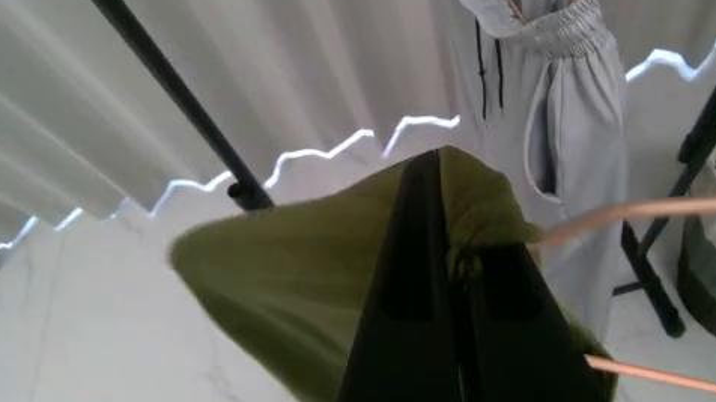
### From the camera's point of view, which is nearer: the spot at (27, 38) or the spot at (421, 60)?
spot at (27, 38)

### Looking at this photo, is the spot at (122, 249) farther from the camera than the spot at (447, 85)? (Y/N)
Y

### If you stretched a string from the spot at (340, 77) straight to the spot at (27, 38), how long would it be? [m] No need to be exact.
0.7

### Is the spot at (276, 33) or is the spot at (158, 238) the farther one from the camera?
spot at (158, 238)

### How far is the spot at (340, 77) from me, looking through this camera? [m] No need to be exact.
1.4

